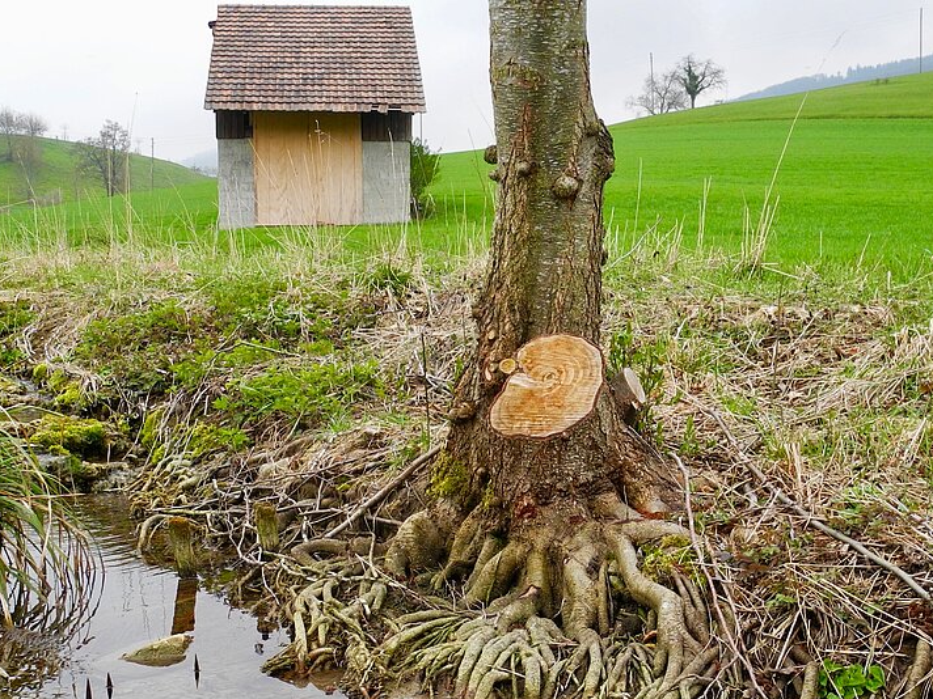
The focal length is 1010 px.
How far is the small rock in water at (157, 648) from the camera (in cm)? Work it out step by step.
Endpoints: (123, 660), (193, 636)
Real size ≈ 36.0 cm
Apparent size = √((193 − 123)² + (660 − 636)²) = 74 px
Depth = focal length × real size / apparent size = 1010 × 36.0 / 74 = 491.4 cm
